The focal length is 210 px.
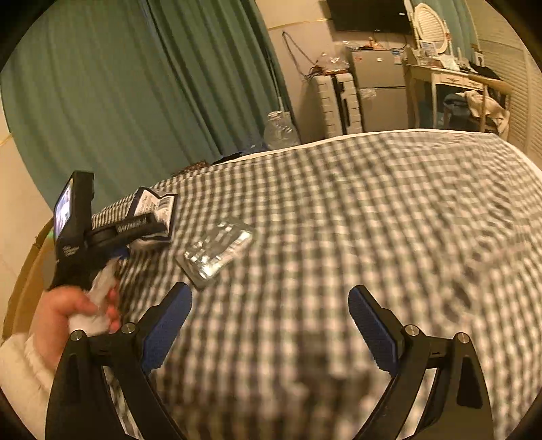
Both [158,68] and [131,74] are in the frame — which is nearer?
[131,74]

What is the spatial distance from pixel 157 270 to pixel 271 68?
72.21 inches

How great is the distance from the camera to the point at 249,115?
1753mm

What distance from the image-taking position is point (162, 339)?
0.075m

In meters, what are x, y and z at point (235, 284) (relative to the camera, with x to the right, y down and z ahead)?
(-0.037, 0.061, 0.210)

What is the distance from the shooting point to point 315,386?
11.9 centimetres

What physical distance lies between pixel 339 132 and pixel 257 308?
149.6cm

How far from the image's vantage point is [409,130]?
27.4cm

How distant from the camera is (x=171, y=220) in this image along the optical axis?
0.963 ft

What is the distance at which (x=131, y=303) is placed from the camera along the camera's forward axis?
23.3cm

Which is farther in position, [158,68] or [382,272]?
[158,68]

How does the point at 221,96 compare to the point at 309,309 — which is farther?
the point at 221,96

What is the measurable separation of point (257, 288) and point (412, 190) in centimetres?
21.2

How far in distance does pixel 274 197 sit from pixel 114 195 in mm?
1022

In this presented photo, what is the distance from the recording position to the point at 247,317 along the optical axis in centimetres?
17.9

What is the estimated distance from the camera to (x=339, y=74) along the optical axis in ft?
3.487

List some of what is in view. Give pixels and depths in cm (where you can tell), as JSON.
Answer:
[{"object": "dressing table", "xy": [450, 78]}, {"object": "foil pack", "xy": [216, 250], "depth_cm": 24.0}, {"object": "small grey fridge", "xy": [379, 91], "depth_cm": 108.7}, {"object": "cloth", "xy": [372, 203], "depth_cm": 21.9}, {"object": "suitcase", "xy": [335, 105], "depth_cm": 121.8}, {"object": "green curtain", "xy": [135, 85], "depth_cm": 98.3}]

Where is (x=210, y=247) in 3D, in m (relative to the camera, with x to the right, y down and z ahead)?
(-0.074, 0.026, 0.249)
